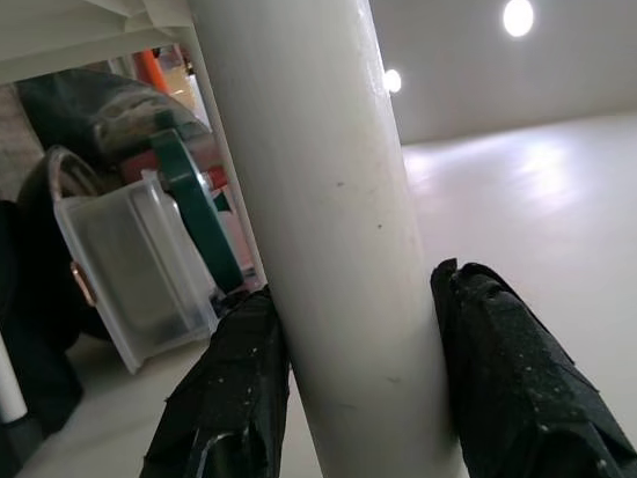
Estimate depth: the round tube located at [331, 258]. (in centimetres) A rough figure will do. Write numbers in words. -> eight centimetres
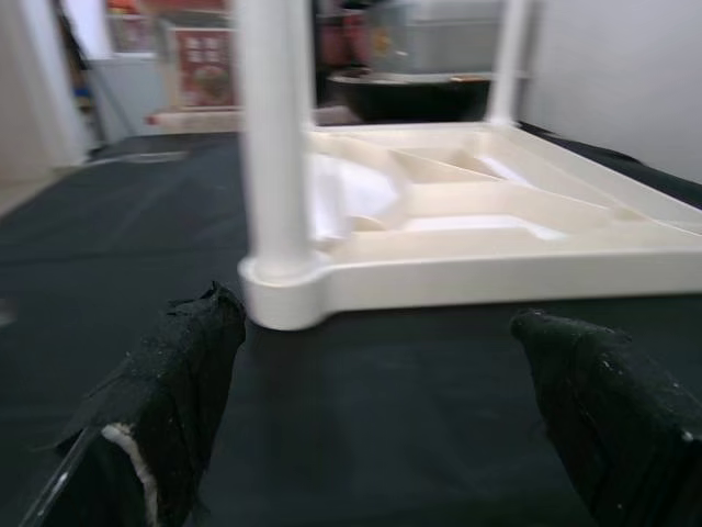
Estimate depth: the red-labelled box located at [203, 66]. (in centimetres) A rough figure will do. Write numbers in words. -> one hundred nine centimetres
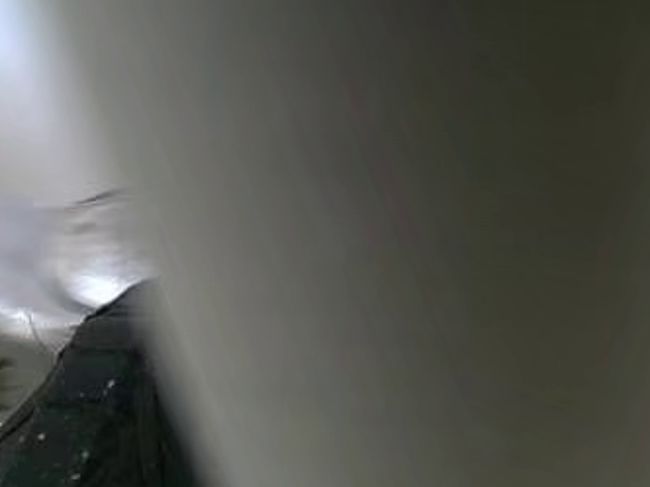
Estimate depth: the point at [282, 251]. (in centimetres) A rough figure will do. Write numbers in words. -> six centimetres
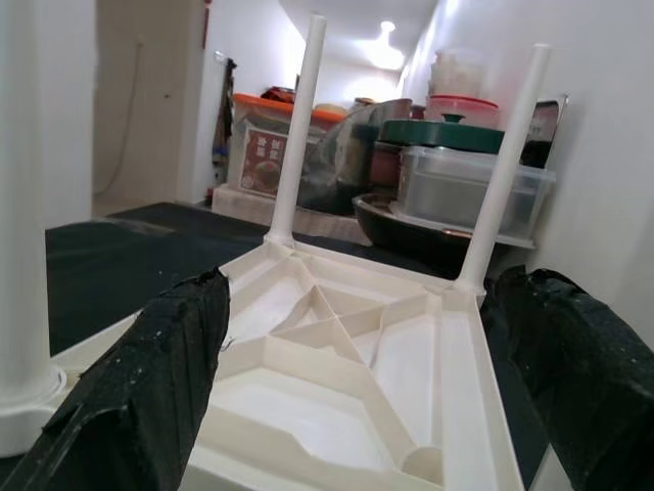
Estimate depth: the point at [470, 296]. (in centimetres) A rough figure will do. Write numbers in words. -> sixty-two centimetres
